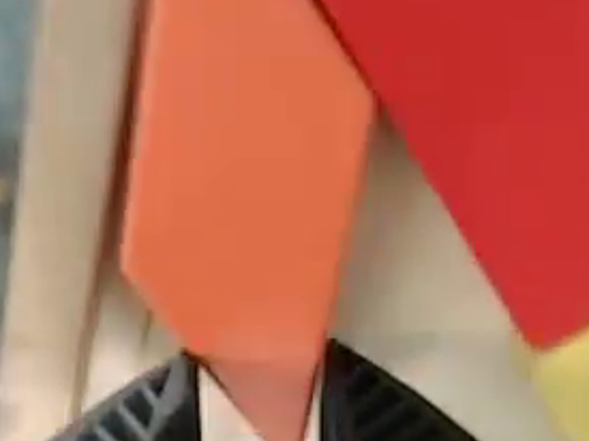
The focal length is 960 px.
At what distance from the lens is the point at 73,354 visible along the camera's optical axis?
12.7 centimetres

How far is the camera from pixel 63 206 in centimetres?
11.9

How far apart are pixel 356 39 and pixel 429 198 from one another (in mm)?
24

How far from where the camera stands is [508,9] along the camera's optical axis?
10.8cm

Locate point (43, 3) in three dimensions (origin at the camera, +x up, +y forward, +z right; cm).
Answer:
(2.4, 11.0, -2.8)

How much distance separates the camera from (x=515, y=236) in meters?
0.118

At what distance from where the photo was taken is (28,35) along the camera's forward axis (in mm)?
116

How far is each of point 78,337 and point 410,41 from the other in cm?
5.7

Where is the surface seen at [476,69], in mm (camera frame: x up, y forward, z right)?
(17, 110, 21)

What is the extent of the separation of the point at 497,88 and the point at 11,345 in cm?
6.9

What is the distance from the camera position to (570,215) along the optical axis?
11.6cm

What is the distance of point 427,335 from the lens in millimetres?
128

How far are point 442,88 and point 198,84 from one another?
0.028m

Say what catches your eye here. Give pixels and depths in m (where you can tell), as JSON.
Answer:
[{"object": "orange parallelogram", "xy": [240, 153]}, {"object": "tray", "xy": [82, 69], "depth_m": 0.113}]

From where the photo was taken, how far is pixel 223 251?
119 millimetres
